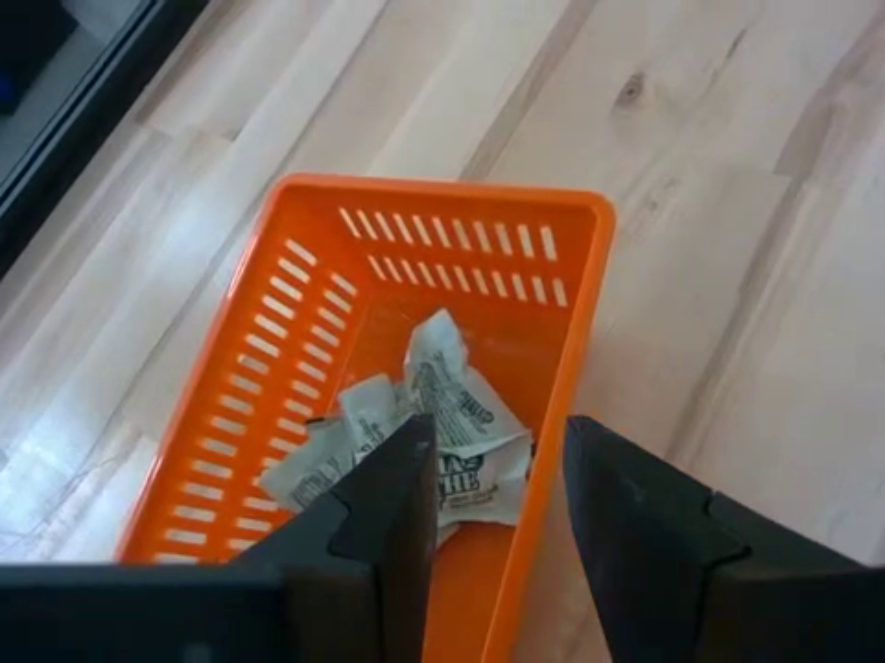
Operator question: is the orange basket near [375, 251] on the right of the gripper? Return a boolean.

false

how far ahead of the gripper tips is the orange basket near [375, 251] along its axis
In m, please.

0.112 metres

